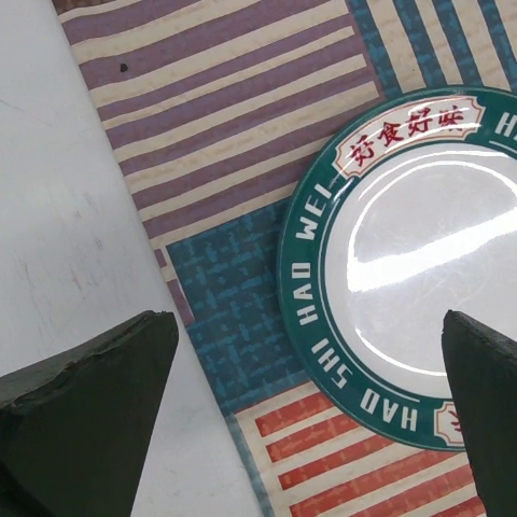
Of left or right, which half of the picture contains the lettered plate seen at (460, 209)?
Right
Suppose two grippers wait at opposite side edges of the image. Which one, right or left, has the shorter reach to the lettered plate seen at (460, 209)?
Right
